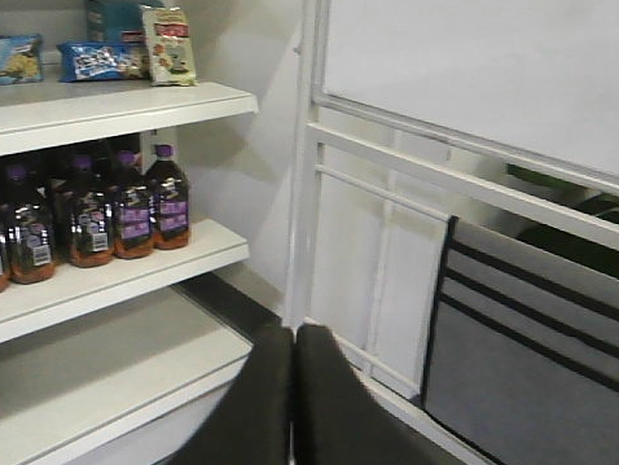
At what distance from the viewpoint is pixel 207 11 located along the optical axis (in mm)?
1516

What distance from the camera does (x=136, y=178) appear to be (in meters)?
1.18

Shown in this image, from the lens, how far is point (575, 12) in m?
0.61

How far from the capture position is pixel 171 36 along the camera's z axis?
1.22 m

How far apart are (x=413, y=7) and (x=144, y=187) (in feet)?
2.07

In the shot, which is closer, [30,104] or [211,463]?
[211,463]

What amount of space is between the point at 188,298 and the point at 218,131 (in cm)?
42.9

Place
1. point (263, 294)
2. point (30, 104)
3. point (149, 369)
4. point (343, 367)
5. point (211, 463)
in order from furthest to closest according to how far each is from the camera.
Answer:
point (263, 294) > point (149, 369) > point (30, 104) > point (343, 367) > point (211, 463)

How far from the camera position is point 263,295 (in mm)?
1661

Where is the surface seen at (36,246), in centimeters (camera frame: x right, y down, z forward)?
(-45.7, 2.4, 106.7)

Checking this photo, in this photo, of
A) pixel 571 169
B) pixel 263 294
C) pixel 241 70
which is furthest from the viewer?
pixel 263 294

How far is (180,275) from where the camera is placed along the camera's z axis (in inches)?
47.32

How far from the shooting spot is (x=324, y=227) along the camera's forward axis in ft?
4.62

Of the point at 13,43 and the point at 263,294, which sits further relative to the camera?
the point at 263,294

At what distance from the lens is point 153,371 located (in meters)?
1.29

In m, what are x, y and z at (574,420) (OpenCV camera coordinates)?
(0.286, 0.203, 0.712)

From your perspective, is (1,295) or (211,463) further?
(1,295)

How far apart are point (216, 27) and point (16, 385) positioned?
89.8 cm

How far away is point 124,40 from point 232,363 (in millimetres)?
694

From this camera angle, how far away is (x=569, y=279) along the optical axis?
0.68m

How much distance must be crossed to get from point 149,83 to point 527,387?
87.5 cm

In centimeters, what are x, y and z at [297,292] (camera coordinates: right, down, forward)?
(-1.9, 9.3, 100.2)

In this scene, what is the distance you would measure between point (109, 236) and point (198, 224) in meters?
0.25
